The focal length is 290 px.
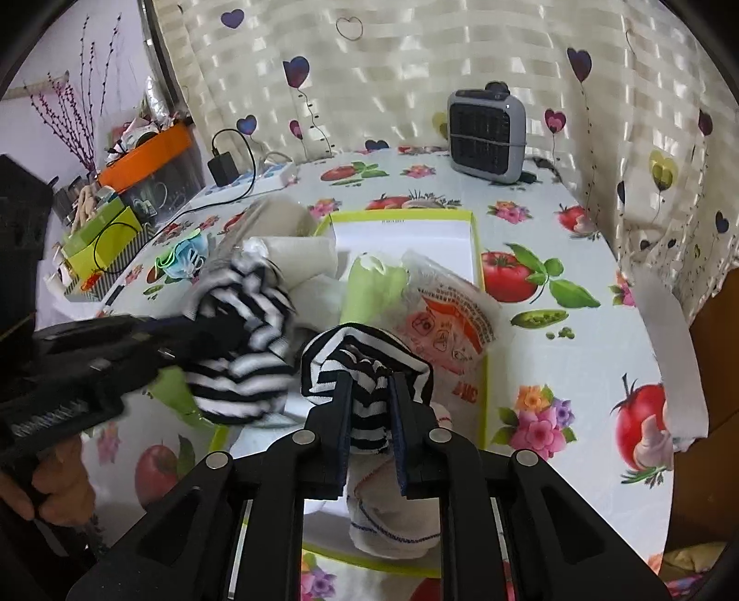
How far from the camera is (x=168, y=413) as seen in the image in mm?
199

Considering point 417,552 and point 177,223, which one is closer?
point 417,552

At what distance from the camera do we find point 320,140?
51.2 cm

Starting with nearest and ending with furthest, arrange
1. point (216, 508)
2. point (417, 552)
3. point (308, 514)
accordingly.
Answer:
point (216, 508), point (417, 552), point (308, 514)

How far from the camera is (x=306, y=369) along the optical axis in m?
0.127

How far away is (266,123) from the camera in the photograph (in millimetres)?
486

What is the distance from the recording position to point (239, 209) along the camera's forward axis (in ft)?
1.479

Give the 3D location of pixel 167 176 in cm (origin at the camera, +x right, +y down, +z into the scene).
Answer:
(-51.4, -34.2, 53.4)

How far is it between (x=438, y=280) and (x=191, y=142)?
0.760 metres

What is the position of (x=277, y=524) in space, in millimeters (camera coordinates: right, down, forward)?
(-19, 46, 46)

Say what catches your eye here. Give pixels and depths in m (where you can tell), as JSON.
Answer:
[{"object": "box", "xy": [470, 231]}, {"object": "small grey heater", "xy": [487, 129], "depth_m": 0.297}, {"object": "power strip", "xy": [245, 179], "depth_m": 0.488}]

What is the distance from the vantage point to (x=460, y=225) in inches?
10.26

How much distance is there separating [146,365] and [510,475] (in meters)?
0.121

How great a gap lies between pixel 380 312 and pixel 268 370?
86 millimetres

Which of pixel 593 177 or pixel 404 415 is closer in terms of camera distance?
pixel 404 415

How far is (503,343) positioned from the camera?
190 millimetres

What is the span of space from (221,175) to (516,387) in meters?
0.607

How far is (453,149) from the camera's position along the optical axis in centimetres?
35.7
